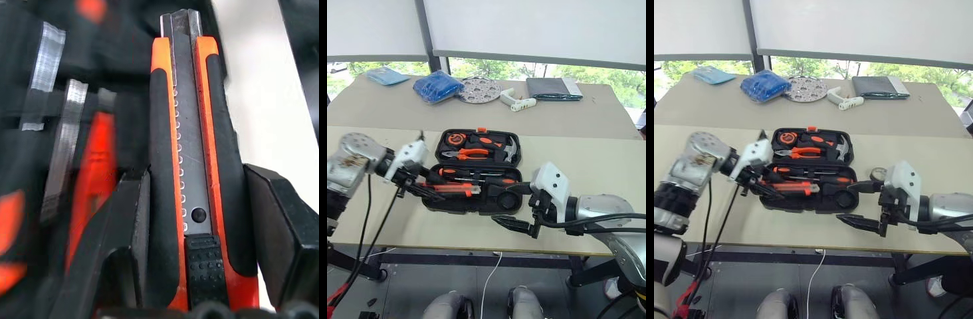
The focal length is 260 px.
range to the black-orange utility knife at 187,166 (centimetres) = 10.3
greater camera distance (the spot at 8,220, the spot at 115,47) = spot at 115,47
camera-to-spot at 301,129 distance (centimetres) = 18.7
